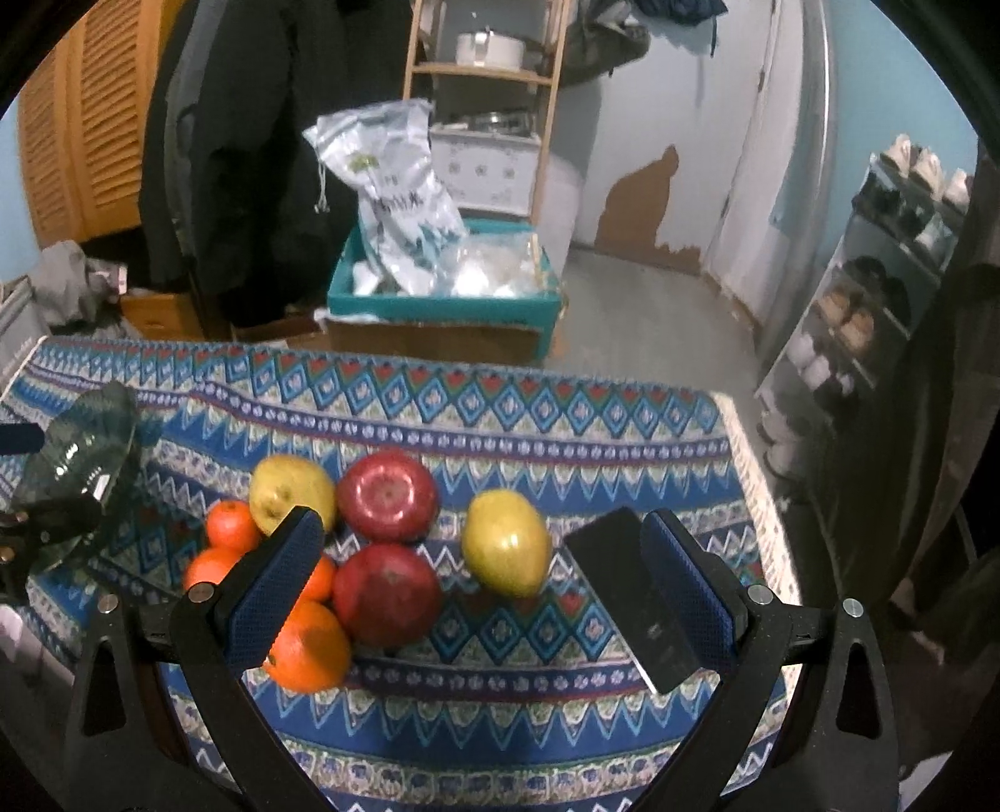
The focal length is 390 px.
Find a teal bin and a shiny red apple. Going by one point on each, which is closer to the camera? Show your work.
Teal bin: at (532, 311), depth ≈ 56.4 cm
Shiny red apple: at (387, 495), depth ≈ 25.0 cm
Compare the depths: 25.0 < 56.4
Closer to the camera: shiny red apple
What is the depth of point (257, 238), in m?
0.583
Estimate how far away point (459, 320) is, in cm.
55.8
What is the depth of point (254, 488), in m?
0.222
